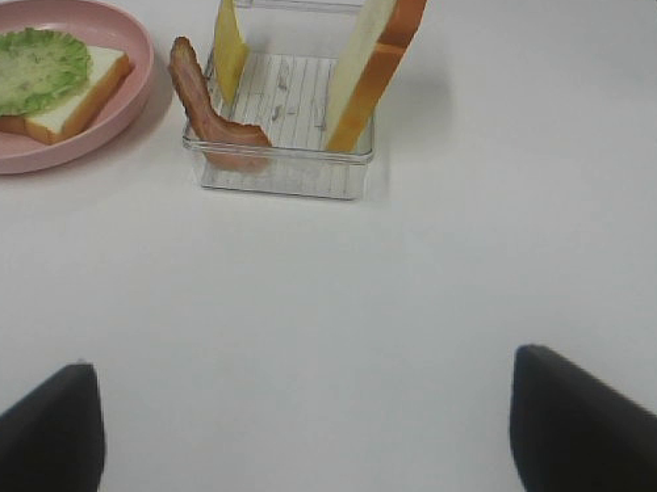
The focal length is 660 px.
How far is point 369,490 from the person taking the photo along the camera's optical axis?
1.126 feet

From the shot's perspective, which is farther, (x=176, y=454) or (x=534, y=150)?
(x=534, y=150)

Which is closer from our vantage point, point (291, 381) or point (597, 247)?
point (291, 381)

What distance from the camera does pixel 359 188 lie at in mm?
465

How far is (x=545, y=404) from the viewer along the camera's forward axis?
108 millimetres

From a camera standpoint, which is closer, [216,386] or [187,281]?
[216,386]

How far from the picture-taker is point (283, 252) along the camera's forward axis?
1.439 feet

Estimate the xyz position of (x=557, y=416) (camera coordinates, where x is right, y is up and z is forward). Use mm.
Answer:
(35, -26, 105)

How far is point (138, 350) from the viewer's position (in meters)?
0.387

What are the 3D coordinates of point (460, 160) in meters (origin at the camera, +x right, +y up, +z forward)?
(0.099, 0.065, 0.500)

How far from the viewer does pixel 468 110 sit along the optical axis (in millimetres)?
536

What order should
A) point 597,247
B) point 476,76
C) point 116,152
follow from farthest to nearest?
point 476,76 → point 116,152 → point 597,247

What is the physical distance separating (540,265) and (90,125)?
0.347 meters

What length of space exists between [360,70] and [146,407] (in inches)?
9.96

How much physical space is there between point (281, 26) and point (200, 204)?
0.631ft

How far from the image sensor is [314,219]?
1.502 feet

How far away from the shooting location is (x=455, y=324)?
1.340 feet

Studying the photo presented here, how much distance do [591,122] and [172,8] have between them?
1.266ft

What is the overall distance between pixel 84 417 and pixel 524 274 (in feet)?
1.204

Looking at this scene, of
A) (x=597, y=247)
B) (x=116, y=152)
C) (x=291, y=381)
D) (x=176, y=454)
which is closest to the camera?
(x=176, y=454)

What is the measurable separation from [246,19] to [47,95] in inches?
6.91

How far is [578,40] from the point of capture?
0.600 metres

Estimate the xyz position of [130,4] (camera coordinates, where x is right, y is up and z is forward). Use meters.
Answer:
(-0.188, 0.230, 0.614)
